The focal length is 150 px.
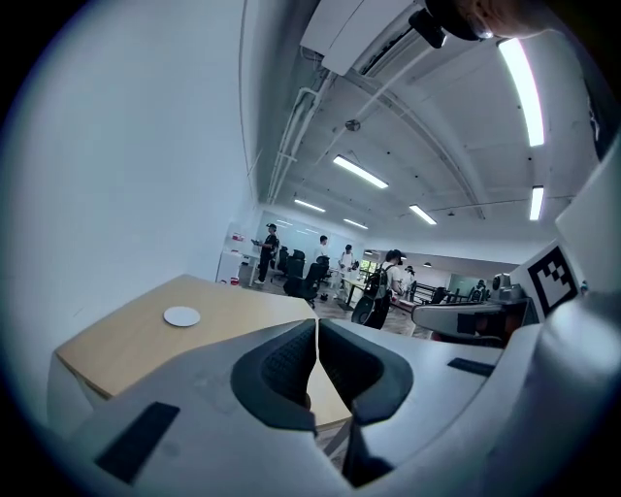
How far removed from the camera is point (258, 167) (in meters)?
2.633

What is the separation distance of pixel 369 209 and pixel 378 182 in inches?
120.64

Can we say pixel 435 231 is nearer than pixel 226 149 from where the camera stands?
No

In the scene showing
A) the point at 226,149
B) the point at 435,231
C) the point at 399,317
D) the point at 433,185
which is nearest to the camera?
the point at 226,149

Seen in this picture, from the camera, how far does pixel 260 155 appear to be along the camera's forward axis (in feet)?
7.732

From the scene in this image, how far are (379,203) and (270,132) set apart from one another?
4.075 m

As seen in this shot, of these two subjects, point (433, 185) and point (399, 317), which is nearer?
point (433, 185)

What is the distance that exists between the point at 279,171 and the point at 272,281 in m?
2.884

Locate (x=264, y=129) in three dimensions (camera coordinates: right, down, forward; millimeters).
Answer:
(-733, -1801, 1818)

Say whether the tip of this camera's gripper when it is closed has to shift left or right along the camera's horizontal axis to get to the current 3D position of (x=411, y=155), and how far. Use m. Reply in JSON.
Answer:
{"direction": "right", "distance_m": 2.012}

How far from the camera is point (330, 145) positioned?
2.034 metres

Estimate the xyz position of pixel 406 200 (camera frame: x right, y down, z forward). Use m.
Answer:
(2.887, -1.466, 3.980)

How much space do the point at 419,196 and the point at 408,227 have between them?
64.70 inches

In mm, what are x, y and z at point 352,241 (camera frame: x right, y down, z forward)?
(1457, -238, 5221)

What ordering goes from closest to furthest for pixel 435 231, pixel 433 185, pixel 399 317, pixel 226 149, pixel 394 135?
pixel 226 149
pixel 394 135
pixel 433 185
pixel 399 317
pixel 435 231

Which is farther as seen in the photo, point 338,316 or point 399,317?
point 399,317

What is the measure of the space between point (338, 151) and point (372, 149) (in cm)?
79.2

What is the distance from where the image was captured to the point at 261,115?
4.526ft

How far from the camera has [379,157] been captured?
278.2 centimetres

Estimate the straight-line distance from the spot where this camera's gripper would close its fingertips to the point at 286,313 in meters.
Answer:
0.850

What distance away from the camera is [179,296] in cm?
59.0

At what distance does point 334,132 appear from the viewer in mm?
2381

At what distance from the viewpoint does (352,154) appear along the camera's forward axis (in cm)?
297.8

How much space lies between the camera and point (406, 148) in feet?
7.363

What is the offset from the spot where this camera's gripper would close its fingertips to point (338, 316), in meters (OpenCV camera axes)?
(0.518, 1.375, 2.725)

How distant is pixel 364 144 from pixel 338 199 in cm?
265.7

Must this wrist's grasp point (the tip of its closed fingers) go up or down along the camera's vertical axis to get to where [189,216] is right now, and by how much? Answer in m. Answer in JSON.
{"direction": "up", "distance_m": 0.260}
